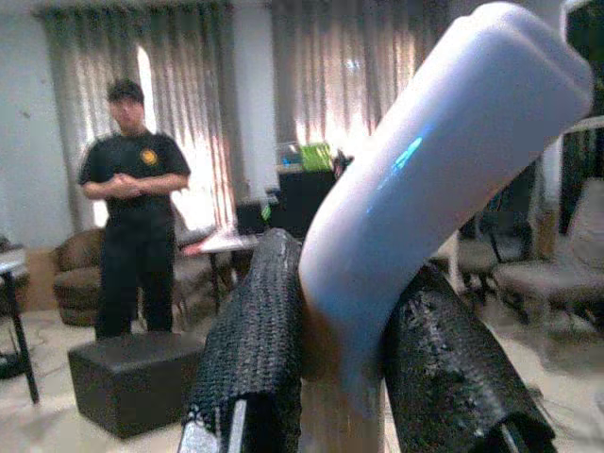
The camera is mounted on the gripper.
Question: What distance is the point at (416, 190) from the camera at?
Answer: 65 millimetres

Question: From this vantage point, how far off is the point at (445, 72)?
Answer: 65 millimetres

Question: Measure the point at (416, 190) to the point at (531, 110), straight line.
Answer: 23 millimetres

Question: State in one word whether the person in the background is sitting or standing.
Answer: Standing

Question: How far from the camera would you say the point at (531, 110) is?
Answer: 64 millimetres

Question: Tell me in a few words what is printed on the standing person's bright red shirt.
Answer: The shirt is black, with a yellowish emblem.

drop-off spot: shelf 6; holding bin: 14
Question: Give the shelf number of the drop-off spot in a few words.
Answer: Shelf 6

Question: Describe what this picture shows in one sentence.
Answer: A gripper with two dark textured fingers holds a smooth white object in a room with curtains, chairs and tables, while a person in dark clothes looks on.

